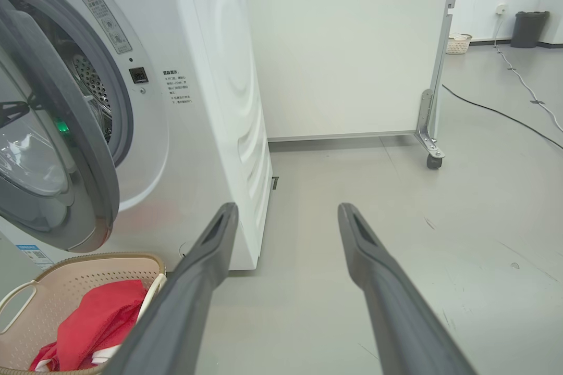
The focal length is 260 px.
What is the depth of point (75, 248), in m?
0.37
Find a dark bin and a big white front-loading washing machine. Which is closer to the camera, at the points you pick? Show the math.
Dark bin: at (529, 25), depth ≈ 193.3 cm
Big white front-loading washing machine: at (72, 117), depth ≈ 24.6 cm
Compare the depths: 24.6 < 193.3
Closer: big white front-loading washing machine
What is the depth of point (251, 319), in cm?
53.2
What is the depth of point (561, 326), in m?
0.44
